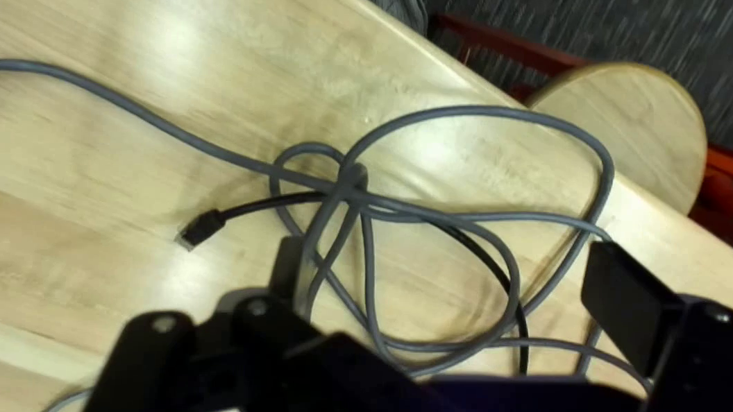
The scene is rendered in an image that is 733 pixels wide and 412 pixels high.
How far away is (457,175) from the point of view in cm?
31.0

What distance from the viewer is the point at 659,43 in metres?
1.365

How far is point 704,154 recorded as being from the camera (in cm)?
72.3

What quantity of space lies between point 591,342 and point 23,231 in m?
0.373

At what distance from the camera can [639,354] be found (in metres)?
0.133

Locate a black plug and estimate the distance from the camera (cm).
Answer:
(202, 229), 28.3 cm

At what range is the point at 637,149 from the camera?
701mm

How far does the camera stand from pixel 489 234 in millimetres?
316

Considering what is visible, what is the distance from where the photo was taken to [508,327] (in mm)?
352

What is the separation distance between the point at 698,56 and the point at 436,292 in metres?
1.444

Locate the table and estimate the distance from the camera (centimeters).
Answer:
(223,57), 26.1 centimeters

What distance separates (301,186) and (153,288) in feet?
0.353

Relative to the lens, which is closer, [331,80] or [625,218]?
[331,80]

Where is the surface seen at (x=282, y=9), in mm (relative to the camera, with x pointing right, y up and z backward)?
(-43, 100, -258)

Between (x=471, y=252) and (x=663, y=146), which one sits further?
(x=663, y=146)

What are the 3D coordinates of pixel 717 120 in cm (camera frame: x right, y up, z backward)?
(100.8, 24.7, -148.8)

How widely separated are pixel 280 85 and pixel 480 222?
0.149m

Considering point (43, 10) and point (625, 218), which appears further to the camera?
point (625, 218)

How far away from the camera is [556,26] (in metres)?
1.278
